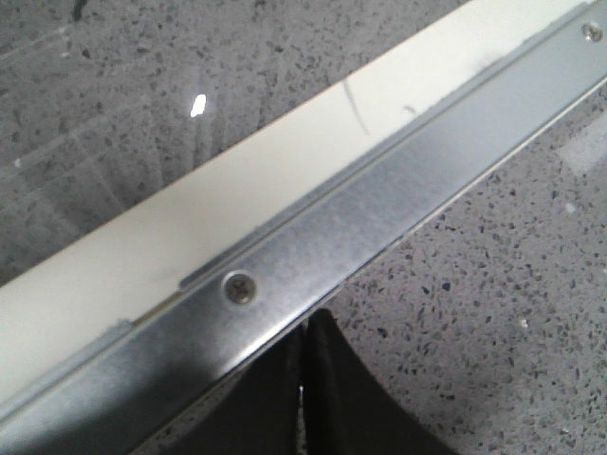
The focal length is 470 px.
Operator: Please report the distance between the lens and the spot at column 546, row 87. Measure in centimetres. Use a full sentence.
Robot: The z-distance from the camera to the spot at column 546, row 87 is 11.3 cm.
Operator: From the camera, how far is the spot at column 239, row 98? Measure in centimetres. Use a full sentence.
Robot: The spot at column 239, row 98 appears at a camera distance of 15.7 cm.
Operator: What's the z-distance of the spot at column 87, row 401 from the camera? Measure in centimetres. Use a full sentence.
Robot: The z-distance from the camera to the spot at column 87, row 401 is 8.3 cm.
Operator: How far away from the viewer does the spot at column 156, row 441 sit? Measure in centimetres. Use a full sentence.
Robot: In camera coordinates, the spot at column 156, row 441 has a depth of 12.9 cm.
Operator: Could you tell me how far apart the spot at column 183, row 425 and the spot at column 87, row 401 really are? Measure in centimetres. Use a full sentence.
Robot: Taking depth into account, the spot at column 183, row 425 and the spot at column 87, row 401 are 5.6 cm apart.
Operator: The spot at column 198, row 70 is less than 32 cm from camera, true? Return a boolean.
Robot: True
